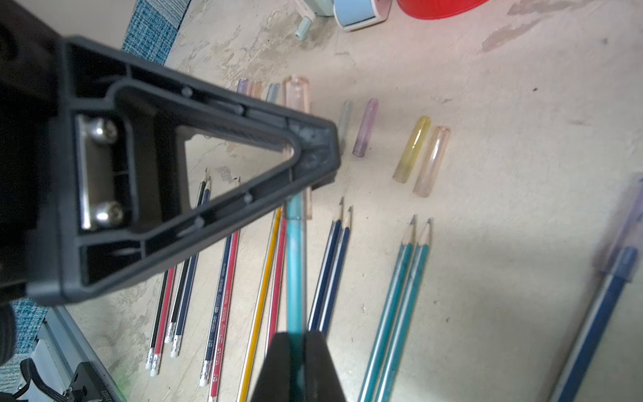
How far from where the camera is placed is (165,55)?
22.53 inches

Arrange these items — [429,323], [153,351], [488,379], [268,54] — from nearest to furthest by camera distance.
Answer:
[488,379] < [429,323] < [153,351] < [268,54]

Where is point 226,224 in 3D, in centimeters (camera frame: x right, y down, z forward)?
(-3.0, 0.7, 8.2)

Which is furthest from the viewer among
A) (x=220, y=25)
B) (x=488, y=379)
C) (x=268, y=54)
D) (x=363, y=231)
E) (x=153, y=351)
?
(x=220, y=25)

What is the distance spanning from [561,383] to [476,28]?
0.216 meters

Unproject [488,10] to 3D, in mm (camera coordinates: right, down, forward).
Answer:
(124, -133, 215)

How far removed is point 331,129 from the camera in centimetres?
9.3

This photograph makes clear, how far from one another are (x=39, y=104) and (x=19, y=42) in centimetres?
1.4

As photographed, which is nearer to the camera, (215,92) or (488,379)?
(215,92)

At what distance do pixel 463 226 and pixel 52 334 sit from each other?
0.626 meters

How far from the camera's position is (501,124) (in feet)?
0.608

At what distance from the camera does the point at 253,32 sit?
0.380 m

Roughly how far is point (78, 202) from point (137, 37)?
638 millimetres

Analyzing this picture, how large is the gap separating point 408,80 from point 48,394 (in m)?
0.516

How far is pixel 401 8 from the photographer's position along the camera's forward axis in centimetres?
25.6

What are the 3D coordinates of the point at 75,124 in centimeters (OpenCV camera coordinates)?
(-7.0, -2.0, 6.9)

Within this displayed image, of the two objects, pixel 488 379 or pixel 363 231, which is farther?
pixel 363 231

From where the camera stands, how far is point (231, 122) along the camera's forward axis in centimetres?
8.9

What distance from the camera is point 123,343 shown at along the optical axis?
0.312 m

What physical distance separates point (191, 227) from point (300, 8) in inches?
10.98

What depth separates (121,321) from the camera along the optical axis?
328 mm

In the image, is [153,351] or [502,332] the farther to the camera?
[153,351]

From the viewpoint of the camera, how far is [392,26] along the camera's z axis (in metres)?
0.255
